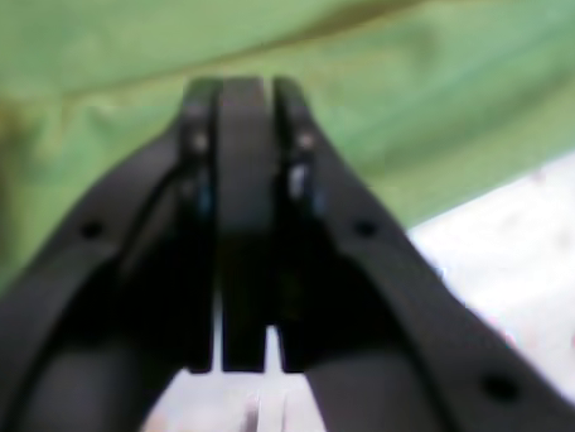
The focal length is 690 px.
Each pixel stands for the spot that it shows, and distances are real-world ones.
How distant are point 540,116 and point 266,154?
5.56 inches

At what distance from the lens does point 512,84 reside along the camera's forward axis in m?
0.21

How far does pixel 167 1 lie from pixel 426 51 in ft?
0.24

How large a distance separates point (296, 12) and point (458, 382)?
0.487 ft

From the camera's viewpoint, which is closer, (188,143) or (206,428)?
(188,143)

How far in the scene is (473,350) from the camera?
72 millimetres

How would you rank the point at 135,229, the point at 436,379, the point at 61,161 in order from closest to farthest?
the point at 436,379 < the point at 135,229 < the point at 61,161

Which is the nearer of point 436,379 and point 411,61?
point 436,379

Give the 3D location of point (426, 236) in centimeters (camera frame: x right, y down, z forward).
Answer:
(4.2, 0.6, 21.5)

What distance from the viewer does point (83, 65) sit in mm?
180

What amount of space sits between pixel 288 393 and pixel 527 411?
0.456ft

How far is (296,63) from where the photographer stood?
18.9cm

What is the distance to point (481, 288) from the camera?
0.22m

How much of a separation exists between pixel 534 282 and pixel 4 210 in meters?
0.16

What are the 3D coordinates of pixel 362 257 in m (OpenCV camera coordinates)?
(0.009, 0.005, 0.084)

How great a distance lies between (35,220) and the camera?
173 mm

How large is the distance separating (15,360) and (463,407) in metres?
0.04

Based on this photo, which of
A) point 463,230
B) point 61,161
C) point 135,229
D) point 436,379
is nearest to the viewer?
point 436,379

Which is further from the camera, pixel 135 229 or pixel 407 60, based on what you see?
pixel 407 60

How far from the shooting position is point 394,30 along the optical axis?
0.19m

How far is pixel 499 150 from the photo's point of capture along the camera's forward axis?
0.700 feet

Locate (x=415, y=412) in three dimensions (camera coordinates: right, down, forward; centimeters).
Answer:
(1.3, 1.9, 7.2)

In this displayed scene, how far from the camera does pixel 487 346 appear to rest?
2.87 inches
